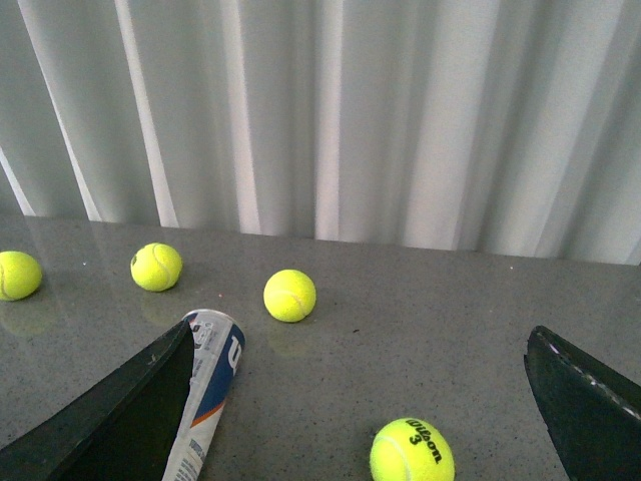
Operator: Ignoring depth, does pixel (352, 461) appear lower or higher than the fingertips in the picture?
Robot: Lower.
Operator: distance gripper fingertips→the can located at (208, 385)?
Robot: 30.7 cm.
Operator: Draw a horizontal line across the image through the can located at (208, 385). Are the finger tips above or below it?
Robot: Above.
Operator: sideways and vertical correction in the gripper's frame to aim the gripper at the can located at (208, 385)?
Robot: Left by 11.2 cm, then down by 22.5 cm.
